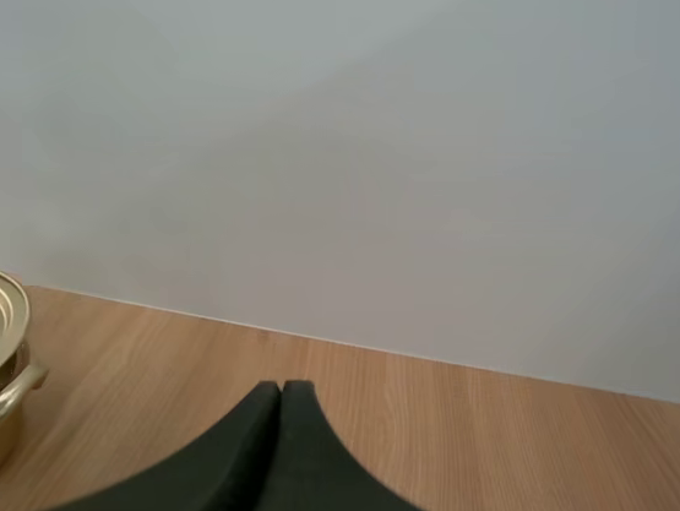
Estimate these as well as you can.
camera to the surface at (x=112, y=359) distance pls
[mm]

About 442 millimetres.

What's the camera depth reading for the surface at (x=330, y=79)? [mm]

About 382 millimetres.

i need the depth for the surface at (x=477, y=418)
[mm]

About 434 millimetres.

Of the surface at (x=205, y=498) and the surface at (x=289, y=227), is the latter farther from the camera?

Yes.

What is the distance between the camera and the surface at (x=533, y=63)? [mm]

About 360 millimetres.

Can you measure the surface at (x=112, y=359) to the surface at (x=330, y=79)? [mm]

About 322 millimetres.

